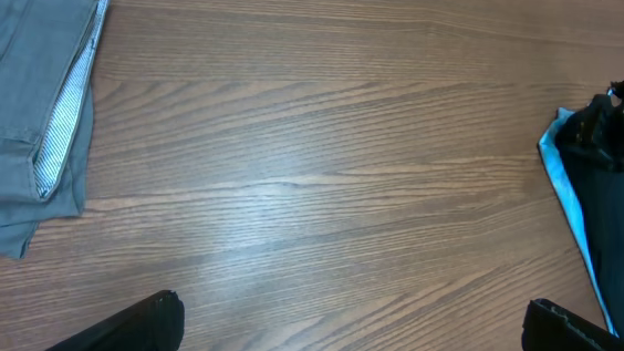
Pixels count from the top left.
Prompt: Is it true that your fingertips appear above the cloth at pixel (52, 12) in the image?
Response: no

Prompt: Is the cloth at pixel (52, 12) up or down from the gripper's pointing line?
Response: up

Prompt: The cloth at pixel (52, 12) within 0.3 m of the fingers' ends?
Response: no

